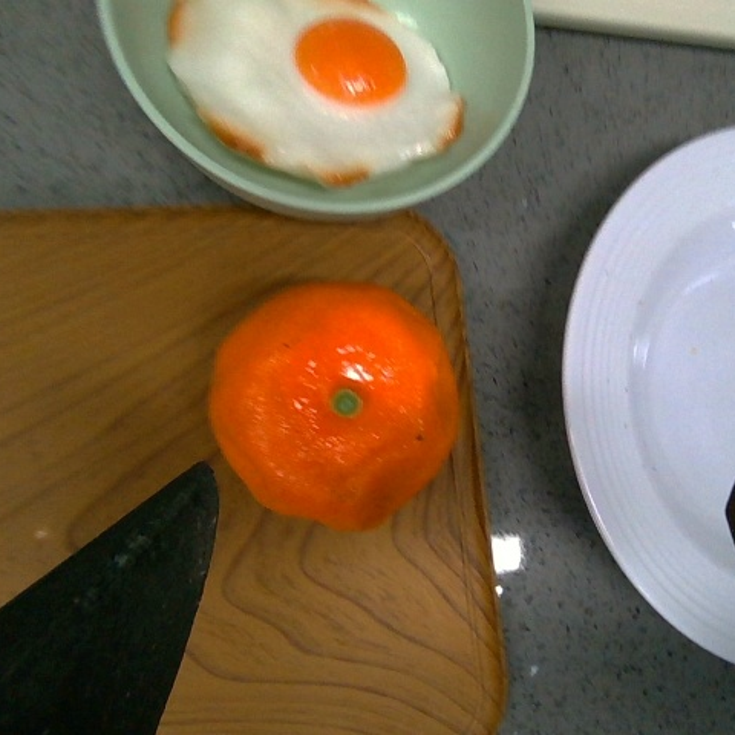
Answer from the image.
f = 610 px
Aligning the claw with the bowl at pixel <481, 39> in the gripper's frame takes 1.5cm to the right and 6.3cm up.
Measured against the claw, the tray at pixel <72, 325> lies left.
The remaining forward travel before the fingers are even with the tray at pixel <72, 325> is 10.4cm.
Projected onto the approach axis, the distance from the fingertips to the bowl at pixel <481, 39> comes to 16.9cm.
